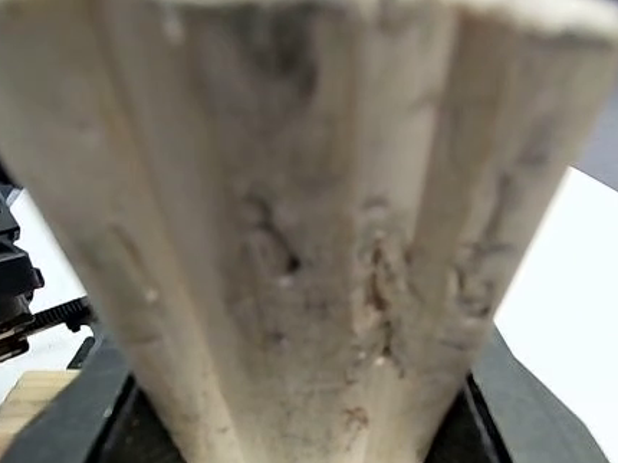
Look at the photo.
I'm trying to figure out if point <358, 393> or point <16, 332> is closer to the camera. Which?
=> point <358, 393>
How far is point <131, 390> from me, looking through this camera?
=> Roughly 2 inches from the viewpoint.
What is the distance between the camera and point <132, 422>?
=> 2 inches or so.
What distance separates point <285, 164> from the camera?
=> Somewhere near 2 inches.
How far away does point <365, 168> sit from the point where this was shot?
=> Approximately 2 inches.
